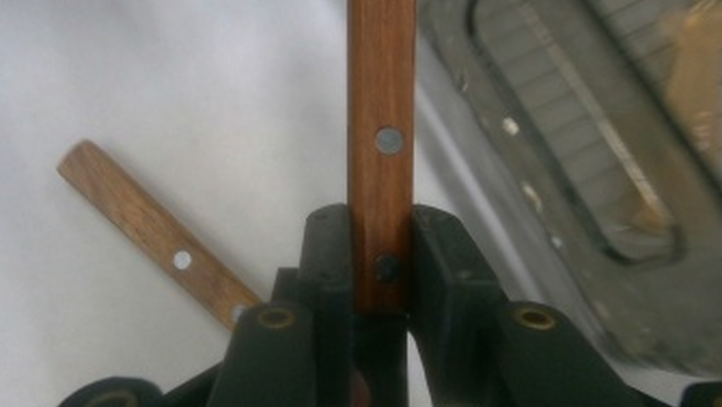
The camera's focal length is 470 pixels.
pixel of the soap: Not in view
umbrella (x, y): Not found
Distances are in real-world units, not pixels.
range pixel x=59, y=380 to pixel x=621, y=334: 18 cm
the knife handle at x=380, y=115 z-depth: 8 cm
